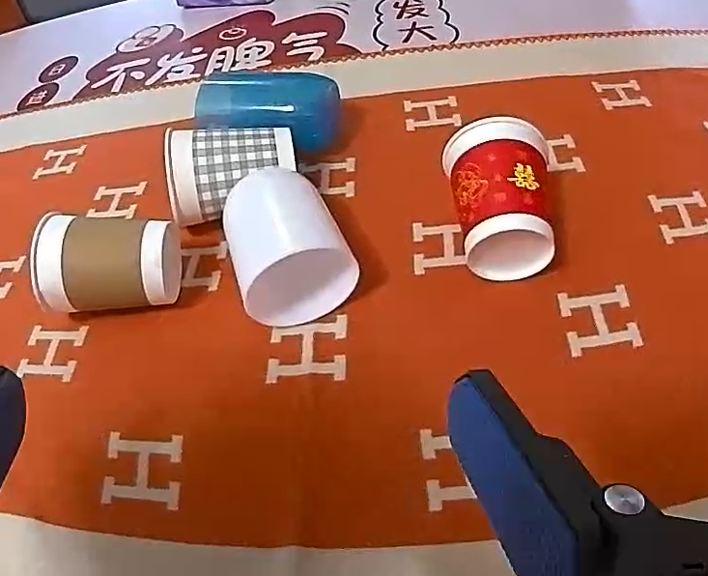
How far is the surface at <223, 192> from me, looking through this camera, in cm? It's about 40.1 centimeters away.
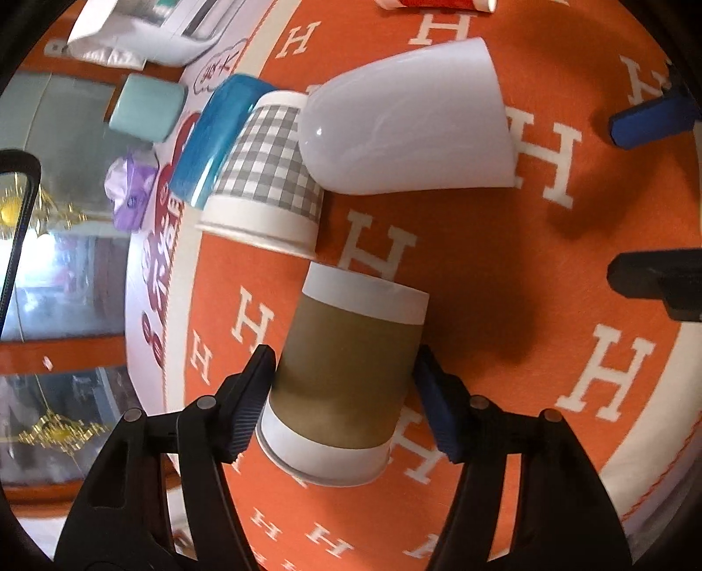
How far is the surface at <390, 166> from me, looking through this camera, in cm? It's about 10.4 centimeters away.
